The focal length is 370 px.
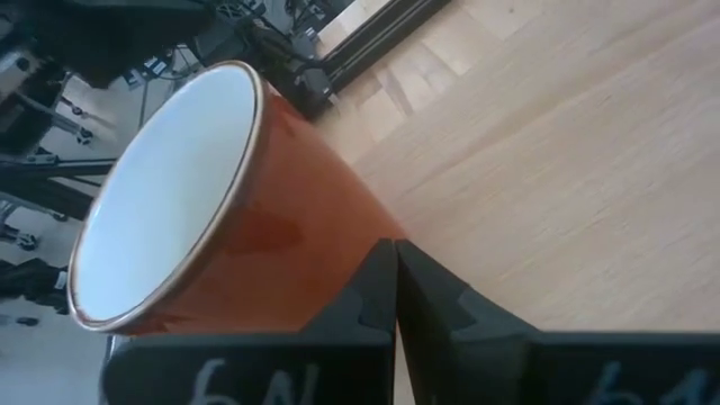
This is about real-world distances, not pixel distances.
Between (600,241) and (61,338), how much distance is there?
3.391 m

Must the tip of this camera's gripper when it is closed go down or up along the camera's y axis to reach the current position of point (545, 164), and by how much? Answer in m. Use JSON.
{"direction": "up", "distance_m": 0.036}

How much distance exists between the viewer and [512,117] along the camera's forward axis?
190 millimetres

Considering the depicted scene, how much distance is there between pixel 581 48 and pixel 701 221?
103 mm

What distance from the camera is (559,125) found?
174mm

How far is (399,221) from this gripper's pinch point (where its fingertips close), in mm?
93

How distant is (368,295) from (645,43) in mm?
188

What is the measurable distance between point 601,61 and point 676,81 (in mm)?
33

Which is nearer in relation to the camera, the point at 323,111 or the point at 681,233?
the point at 681,233

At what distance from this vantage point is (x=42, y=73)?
0.188 metres

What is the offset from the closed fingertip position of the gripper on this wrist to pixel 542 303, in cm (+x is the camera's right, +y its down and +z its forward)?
(6.4, 2.3, 3.7)

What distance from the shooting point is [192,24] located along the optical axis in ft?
0.648

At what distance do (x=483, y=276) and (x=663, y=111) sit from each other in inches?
4.01

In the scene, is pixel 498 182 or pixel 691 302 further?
pixel 498 182

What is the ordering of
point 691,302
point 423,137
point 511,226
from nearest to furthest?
point 691,302 < point 511,226 < point 423,137

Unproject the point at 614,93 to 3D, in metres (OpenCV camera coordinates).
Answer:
(0.118, -0.049, 0.165)

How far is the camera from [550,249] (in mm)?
153

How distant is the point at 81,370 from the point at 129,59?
2.786 m

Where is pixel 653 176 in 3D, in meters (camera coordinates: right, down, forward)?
(0.117, -0.010, 0.143)

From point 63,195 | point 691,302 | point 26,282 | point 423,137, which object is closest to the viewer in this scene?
point 691,302

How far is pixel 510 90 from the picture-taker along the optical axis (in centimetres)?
19.9

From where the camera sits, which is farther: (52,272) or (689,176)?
(52,272)

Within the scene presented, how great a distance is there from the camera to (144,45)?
0.665 ft

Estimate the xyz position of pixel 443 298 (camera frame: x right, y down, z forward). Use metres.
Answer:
(0.016, 0.019, 0.070)

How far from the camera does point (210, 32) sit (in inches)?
18.14

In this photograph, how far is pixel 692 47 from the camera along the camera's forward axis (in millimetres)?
155

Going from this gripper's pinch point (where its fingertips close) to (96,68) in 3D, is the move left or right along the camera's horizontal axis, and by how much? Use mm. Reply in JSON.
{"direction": "left", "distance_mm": 157}
